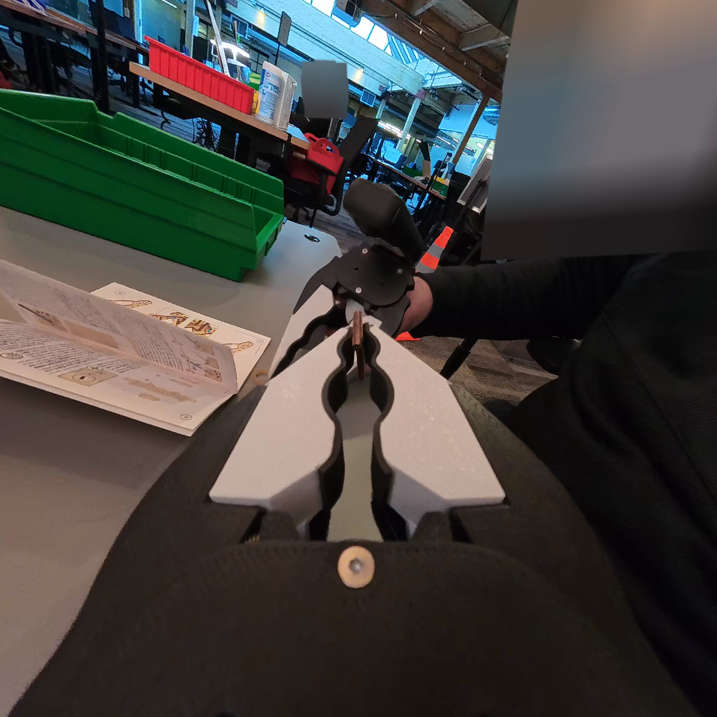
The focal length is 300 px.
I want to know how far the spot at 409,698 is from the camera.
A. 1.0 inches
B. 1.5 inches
B. 1.5 inches
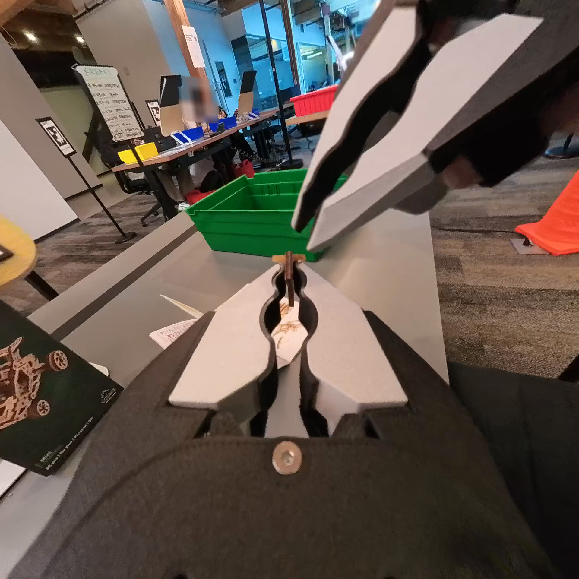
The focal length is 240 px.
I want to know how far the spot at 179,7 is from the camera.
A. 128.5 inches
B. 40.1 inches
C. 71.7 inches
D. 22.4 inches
A. 128.5 inches
